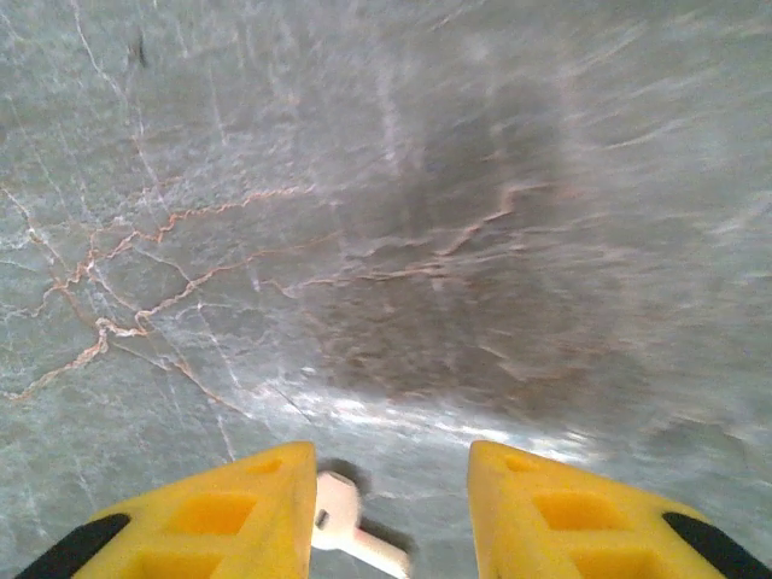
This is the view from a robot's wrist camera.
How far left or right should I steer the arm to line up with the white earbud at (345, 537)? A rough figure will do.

1 cm to the left or so.

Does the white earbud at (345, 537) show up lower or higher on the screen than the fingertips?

The white earbud at (345, 537) is lower in the picture.

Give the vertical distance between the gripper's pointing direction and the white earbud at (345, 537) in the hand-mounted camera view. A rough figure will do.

You need 3 cm down.

